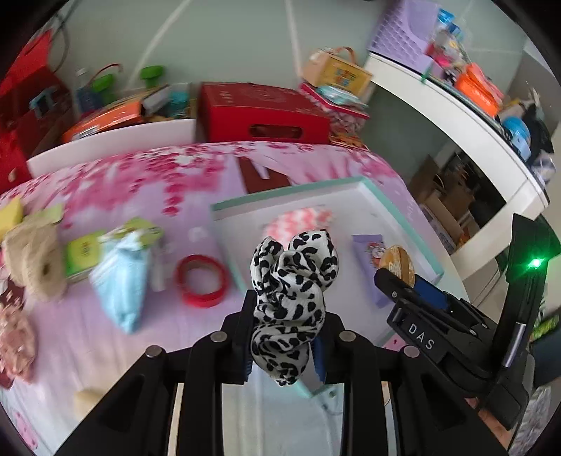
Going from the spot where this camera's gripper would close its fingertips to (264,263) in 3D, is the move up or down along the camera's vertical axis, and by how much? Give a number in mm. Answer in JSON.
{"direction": "up", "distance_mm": 24}

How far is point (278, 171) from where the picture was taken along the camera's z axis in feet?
1.178

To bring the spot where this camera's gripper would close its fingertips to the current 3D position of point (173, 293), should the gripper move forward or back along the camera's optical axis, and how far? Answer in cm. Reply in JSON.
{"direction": "forward", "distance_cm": 6.7}

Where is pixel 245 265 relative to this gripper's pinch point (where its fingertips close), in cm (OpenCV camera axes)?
(-3.8, -0.7, 10.9)

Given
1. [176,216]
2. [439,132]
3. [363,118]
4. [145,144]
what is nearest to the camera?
[176,216]

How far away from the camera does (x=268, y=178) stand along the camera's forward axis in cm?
34.2

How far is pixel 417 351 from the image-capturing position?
6.3cm

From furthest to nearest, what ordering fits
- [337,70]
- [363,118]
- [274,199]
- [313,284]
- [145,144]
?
1. [363,118]
2. [337,70]
3. [145,144]
4. [274,199]
5. [313,284]

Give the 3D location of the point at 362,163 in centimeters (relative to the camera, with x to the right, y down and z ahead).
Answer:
(19.8, -18.6, 46.5)

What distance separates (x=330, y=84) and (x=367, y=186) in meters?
0.458

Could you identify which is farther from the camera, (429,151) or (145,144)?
(429,151)

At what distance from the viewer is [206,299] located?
0.629 ft

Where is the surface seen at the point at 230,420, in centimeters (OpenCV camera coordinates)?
(-4.4, 16.1, 14.0)

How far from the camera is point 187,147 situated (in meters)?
0.342

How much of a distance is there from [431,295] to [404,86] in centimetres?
65.8

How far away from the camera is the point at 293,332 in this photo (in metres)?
0.084

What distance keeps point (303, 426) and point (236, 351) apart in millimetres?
162

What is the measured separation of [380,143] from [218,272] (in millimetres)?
1188

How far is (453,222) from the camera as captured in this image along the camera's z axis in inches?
22.83

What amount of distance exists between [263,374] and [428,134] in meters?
1.629

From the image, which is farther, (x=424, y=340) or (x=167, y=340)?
(x=167, y=340)

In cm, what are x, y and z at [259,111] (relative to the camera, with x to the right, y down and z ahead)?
(-4.6, -30.1, 43.1)

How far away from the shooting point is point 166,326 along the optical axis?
17.6 centimetres

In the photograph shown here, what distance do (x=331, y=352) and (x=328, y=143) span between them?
0.608 metres

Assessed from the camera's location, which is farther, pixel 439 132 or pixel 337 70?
pixel 439 132

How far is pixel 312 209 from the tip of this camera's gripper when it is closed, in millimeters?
117

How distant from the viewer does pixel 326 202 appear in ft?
1.098
